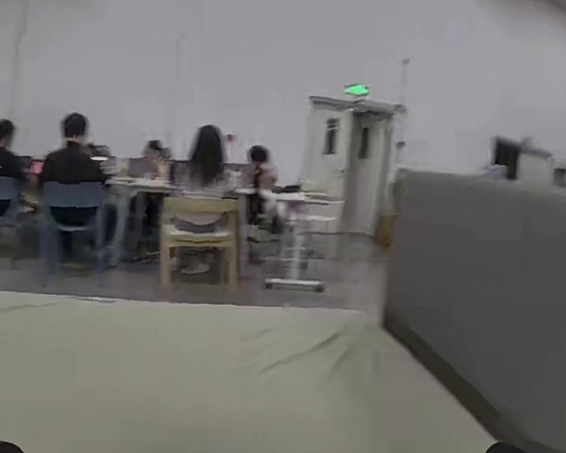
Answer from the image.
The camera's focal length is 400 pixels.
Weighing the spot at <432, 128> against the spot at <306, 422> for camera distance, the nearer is the spot at <306, 422>.
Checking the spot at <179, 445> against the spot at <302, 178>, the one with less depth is the spot at <179, 445>.
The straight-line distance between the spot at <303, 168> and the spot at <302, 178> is 0.5ft.
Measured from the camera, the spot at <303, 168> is 20.1ft away.
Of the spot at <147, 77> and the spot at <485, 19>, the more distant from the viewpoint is the spot at <485, 19>.
